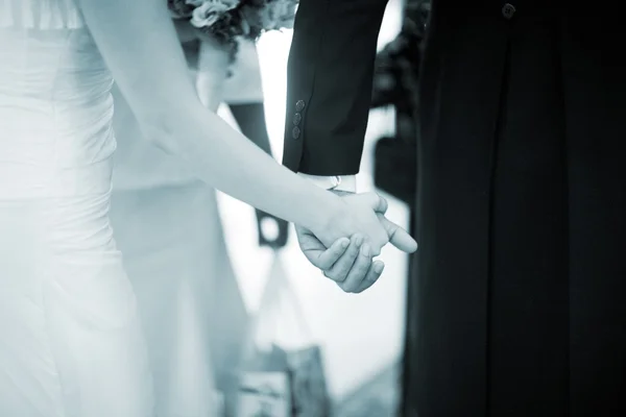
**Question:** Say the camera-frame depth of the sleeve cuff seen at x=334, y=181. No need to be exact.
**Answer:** 1.6 m

